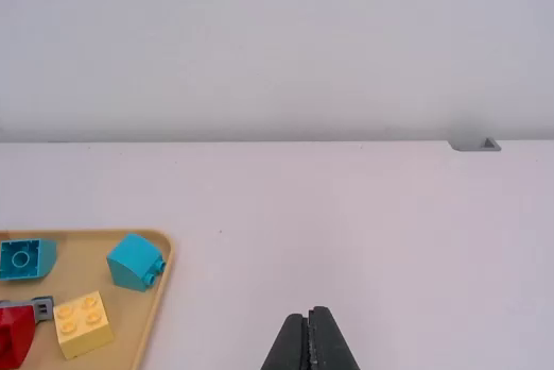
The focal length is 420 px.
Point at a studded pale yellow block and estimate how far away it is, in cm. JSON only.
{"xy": [82, 322], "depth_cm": 29.1}
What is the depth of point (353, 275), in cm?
35.9
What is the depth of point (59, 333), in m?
0.283
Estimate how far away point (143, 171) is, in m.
0.493
